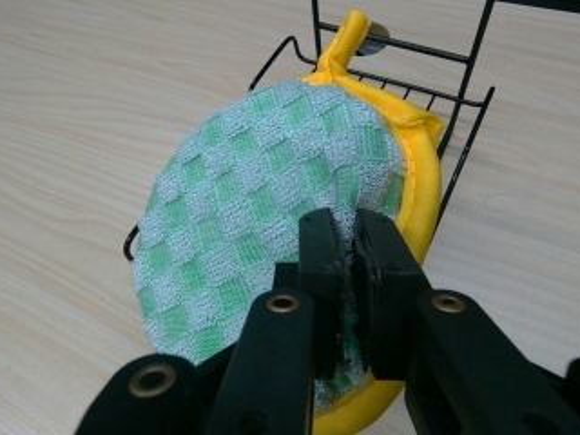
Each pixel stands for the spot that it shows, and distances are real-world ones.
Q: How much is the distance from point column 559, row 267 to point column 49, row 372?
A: 0.312 meters.
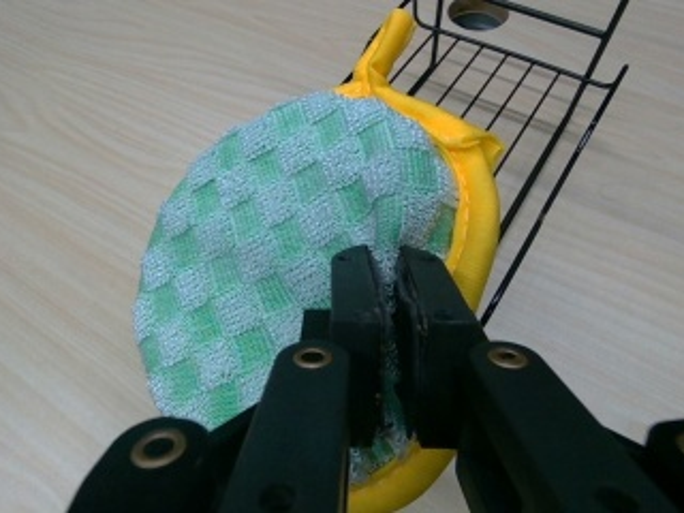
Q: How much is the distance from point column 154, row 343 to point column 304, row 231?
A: 0.057 meters.
